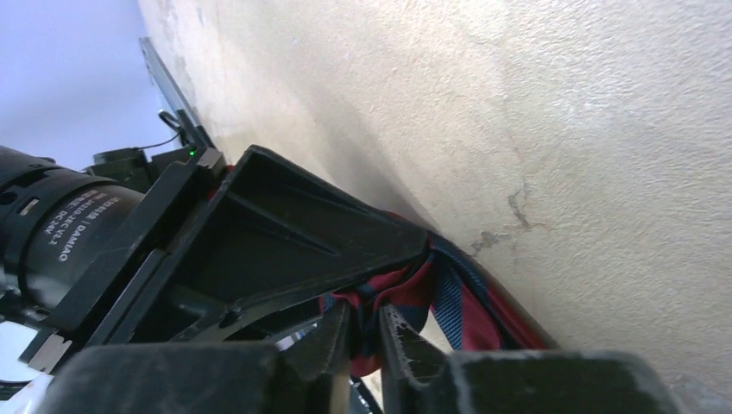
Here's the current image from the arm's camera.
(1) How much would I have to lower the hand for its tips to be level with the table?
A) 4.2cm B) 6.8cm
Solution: A
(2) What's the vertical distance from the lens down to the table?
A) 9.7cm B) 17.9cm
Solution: A
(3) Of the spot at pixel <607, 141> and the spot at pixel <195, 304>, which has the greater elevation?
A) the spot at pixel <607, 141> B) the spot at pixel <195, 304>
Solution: B
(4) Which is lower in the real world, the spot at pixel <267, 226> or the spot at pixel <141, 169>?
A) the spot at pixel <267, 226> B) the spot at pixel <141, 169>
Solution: A
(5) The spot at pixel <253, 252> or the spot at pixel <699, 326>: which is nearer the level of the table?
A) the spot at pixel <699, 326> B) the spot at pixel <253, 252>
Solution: A
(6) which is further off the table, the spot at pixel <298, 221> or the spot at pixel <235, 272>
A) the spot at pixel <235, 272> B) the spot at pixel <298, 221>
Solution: A
